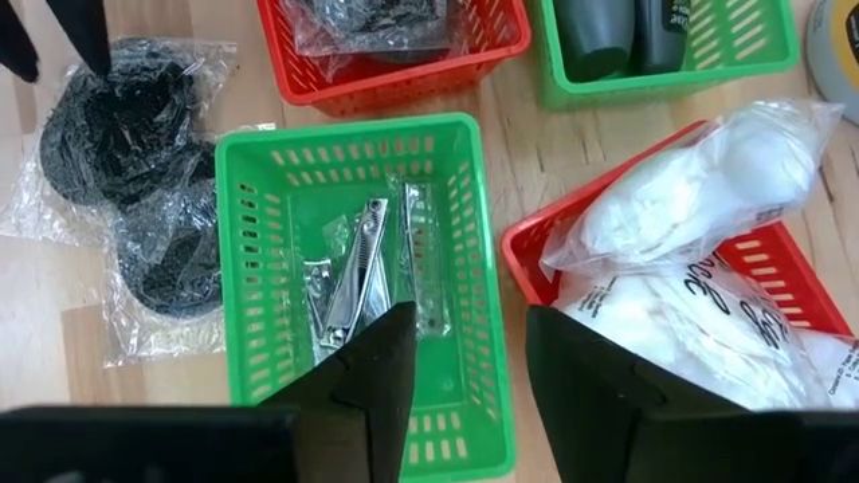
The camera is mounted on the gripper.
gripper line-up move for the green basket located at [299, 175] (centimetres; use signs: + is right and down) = -7.5, -1.1
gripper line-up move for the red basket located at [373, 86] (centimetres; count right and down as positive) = -3.5, -5.3
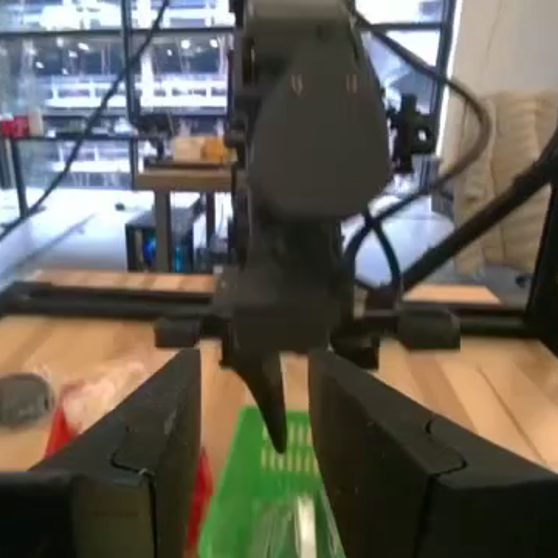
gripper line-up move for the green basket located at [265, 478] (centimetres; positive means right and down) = +3.0, +23.3
